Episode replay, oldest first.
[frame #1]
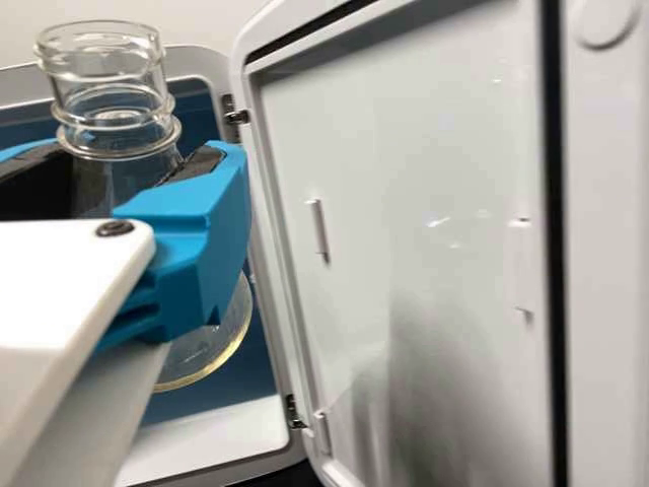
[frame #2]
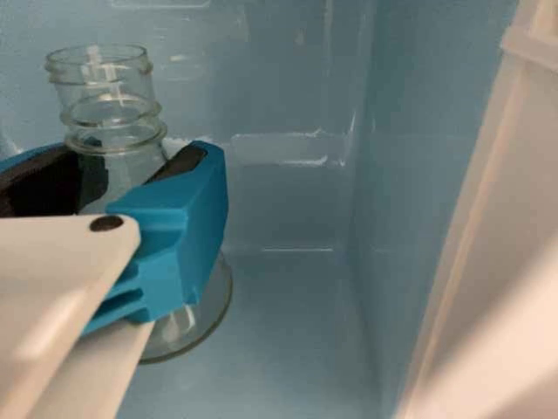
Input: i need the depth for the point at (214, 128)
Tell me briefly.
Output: Close to 22.1 centimeters.
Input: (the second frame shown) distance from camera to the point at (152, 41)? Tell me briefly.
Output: Roughly 19.8 centimeters.
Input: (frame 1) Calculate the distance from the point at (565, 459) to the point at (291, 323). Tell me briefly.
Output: approx 21.4 centimeters
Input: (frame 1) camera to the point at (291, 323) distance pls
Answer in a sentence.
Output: The depth is 35.0 centimeters.
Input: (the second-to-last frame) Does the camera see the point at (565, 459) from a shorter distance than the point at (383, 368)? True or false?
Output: true
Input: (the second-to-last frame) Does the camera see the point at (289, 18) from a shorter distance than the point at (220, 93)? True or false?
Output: true
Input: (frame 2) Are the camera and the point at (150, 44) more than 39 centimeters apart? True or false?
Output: false
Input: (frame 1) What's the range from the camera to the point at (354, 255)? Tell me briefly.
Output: Maybe 25.9 centimeters.
